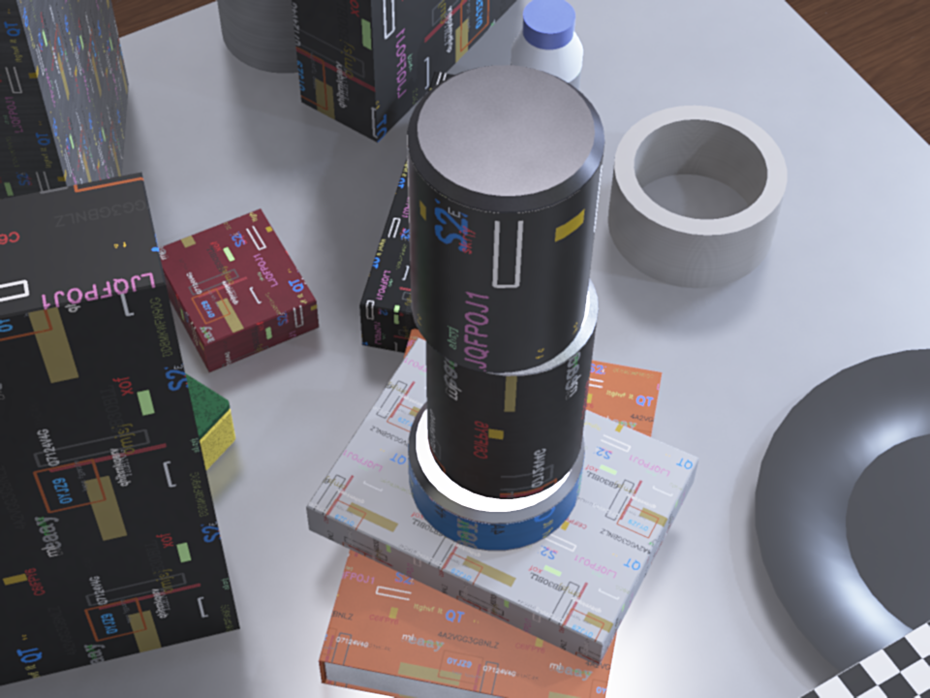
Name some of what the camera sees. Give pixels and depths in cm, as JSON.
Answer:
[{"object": "box", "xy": [236, 290], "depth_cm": 94.0}]

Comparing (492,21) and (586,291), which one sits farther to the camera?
(492,21)

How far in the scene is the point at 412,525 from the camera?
827 millimetres

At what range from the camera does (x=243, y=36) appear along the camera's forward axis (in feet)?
3.472

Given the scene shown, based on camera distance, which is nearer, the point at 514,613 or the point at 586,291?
the point at 586,291

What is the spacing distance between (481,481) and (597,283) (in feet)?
0.761

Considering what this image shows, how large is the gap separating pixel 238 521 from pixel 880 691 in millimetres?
474

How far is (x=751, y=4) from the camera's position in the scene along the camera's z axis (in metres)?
1.115

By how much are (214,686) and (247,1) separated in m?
0.425

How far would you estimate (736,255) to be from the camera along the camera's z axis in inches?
37.79

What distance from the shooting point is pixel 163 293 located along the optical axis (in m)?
0.625

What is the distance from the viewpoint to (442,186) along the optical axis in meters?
0.620

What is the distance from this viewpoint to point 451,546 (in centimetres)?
82.0

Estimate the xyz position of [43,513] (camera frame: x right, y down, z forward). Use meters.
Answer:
(-0.178, 0.069, 0.719)

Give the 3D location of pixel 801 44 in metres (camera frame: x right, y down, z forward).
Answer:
(0.216, -0.196, 1.094)

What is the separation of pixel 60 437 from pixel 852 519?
1.379ft

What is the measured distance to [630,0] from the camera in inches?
43.95

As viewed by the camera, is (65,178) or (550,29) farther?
(550,29)
